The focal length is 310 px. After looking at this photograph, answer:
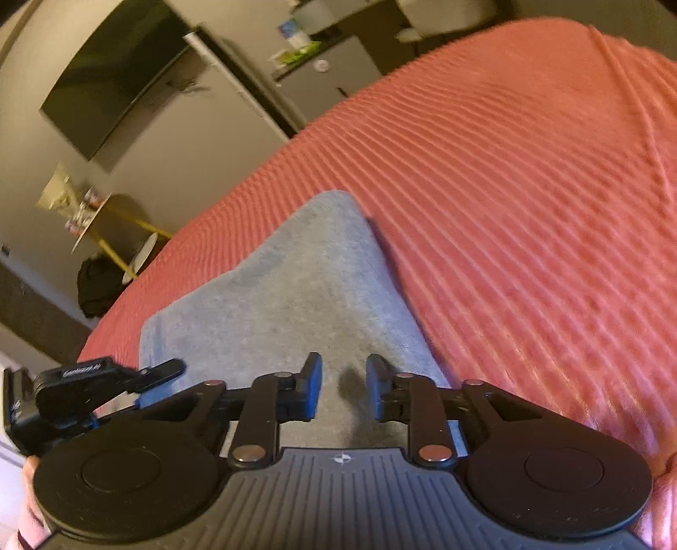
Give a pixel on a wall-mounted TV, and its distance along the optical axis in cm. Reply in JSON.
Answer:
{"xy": [114, 76], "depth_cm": 113.3}

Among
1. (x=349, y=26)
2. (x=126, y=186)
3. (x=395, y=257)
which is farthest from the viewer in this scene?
(x=126, y=186)

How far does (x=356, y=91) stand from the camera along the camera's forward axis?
1.239 meters

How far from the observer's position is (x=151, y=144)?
5.066ft

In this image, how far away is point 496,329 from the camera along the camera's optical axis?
0.548 ft

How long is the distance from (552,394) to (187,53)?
2020mm

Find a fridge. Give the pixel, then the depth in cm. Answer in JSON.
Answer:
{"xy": [330, 80], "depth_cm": 118.8}

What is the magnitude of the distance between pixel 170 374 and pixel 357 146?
0.335m

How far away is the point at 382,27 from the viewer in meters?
1.067

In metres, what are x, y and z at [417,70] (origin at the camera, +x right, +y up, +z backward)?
(0.120, 0.359, -0.424)

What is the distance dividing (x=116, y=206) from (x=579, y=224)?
2.290 metres

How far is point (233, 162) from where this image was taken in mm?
1759

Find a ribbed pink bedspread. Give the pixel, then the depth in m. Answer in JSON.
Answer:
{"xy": [528, 190], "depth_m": 0.202}

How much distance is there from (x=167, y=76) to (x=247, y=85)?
57.2cm

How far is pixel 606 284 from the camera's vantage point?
14.2cm

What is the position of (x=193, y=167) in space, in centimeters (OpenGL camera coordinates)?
(-92.9, 75.5, -171.1)

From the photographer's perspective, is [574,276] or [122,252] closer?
[574,276]

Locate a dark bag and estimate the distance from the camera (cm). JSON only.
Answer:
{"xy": [99, 288], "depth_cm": 160.4}

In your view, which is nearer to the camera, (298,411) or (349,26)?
(298,411)

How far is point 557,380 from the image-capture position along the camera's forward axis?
0.133 metres

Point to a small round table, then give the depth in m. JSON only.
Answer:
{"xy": [90, 223], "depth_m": 1.377}

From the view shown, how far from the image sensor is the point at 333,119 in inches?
18.78
